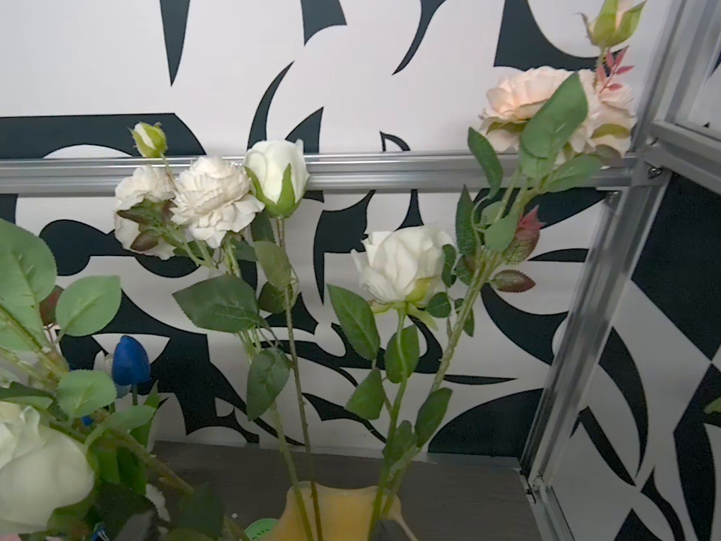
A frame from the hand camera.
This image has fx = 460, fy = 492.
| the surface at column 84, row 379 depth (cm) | 22 |
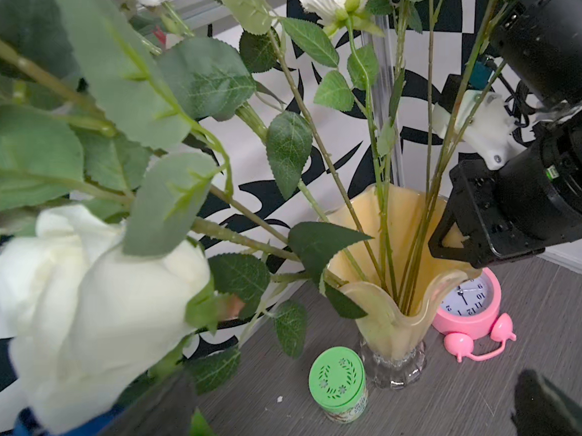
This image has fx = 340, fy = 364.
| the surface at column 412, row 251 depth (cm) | 31 |
